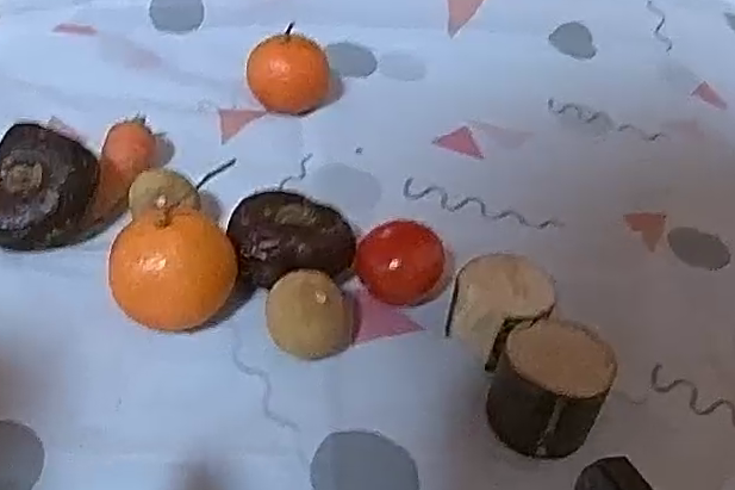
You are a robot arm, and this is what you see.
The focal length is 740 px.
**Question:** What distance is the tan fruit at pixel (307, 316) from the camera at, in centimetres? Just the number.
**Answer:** 21.8

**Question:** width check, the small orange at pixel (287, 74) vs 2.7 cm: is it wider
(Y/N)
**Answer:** Y

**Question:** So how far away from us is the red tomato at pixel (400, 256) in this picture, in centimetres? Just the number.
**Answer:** 24.0

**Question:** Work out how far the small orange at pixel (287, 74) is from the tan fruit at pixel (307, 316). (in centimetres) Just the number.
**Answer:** 14.9

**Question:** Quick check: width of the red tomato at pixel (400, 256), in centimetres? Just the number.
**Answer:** 3.0

